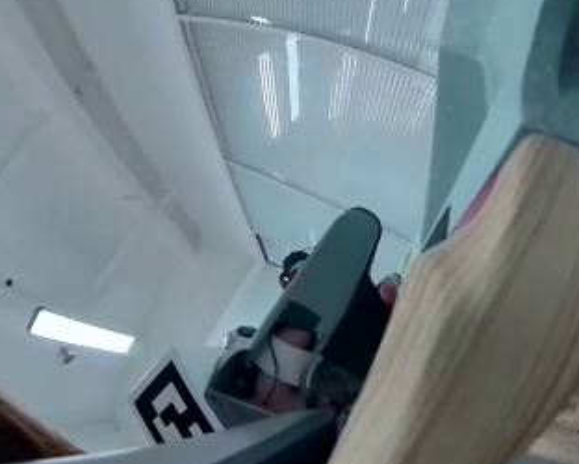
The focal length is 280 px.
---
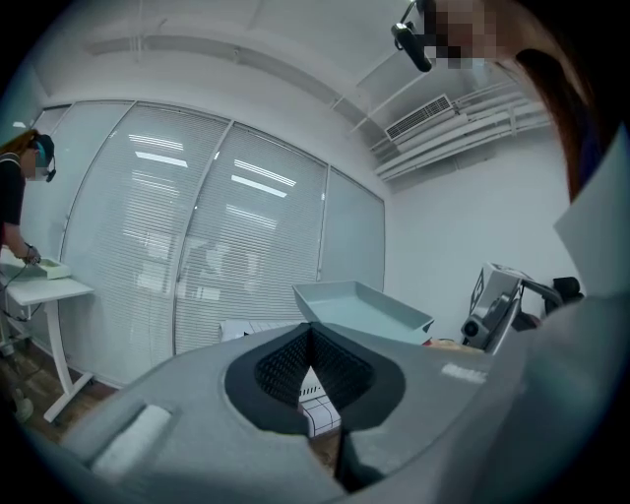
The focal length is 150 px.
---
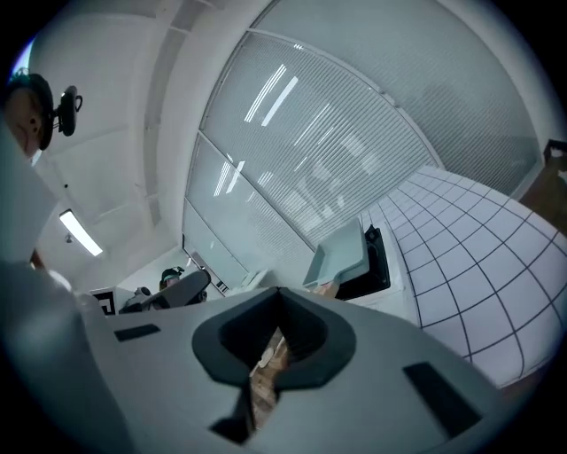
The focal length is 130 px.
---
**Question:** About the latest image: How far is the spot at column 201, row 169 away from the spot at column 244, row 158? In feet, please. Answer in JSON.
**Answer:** {"estimate_ft": 2.2}

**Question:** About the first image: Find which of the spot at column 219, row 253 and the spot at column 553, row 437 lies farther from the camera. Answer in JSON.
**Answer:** {"estimate": "spot at column 219, row 253"}

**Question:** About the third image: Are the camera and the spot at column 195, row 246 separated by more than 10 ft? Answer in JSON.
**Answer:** {"estimate": false}

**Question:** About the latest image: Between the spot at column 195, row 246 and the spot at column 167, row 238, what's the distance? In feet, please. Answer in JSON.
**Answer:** {"estimate_ft": 4.8}

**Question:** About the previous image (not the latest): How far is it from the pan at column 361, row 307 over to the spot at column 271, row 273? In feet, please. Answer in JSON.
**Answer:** {"estimate_ft": 3.0}

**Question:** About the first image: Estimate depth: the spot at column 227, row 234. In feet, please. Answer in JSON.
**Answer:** {"estimate_ft": 11.9}

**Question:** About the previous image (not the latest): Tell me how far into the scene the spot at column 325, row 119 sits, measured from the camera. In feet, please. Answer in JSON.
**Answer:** {"estimate_ft": 5.2}

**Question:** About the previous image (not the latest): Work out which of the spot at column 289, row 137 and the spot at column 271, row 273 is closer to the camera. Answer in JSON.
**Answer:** {"estimate": "spot at column 271, row 273"}

